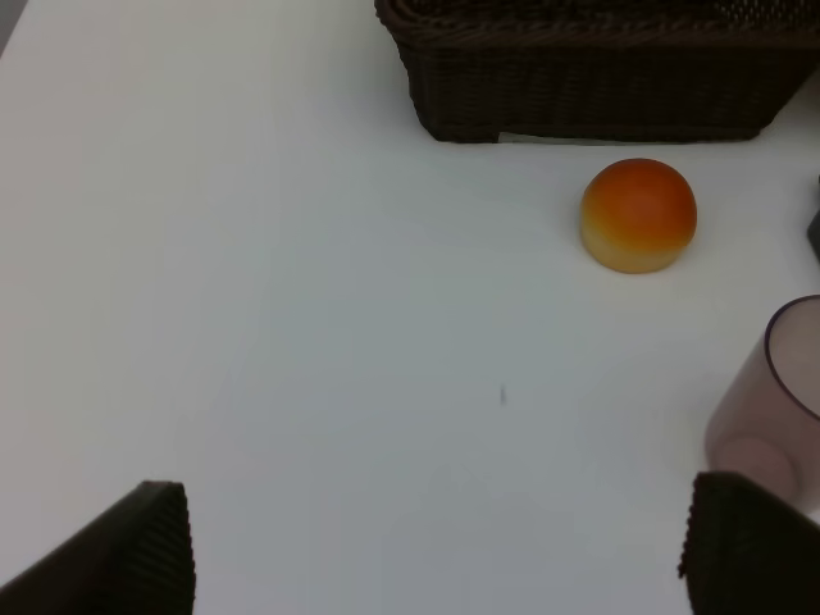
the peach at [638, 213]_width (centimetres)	6.5
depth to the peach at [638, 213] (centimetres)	44.0
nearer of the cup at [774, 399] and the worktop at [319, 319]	cup
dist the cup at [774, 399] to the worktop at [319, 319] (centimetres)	23.9
